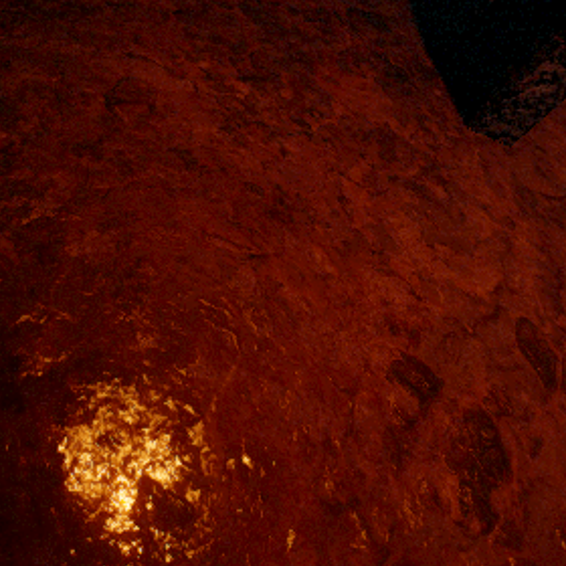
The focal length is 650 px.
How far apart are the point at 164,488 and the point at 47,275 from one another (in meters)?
0.45

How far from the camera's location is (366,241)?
74.3 inches

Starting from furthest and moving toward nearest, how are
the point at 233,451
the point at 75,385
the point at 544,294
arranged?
the point at 544,294 → the point at 233,451 → the point at 75,385

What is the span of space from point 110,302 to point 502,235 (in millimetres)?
1507

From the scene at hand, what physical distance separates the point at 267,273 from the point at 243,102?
67 cm

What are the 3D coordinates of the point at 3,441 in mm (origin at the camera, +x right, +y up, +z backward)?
(-467, -260, -1037)

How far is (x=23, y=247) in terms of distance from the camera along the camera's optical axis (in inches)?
48.1

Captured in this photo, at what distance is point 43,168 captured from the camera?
4.48ft

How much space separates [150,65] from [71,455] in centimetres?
118

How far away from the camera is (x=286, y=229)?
173 cm

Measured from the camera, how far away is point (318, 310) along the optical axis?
160cm

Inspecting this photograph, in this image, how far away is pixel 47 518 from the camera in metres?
1.02

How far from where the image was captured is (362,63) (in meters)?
2.52

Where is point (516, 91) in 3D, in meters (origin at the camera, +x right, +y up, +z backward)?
(0.85, 0.72, -2.49)

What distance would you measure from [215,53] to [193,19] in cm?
18

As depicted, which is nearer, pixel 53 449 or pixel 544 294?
pixel 53 449

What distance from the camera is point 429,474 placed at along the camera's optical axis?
1.55 m

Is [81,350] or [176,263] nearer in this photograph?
[81,350]

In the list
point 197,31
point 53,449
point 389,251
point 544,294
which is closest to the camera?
point 53,449

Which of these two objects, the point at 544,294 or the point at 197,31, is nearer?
the point at 197,31

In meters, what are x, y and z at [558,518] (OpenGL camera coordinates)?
(0.64, -0.55, -1.69)

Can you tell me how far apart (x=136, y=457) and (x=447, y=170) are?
1.65 m

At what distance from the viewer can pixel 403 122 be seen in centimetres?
240
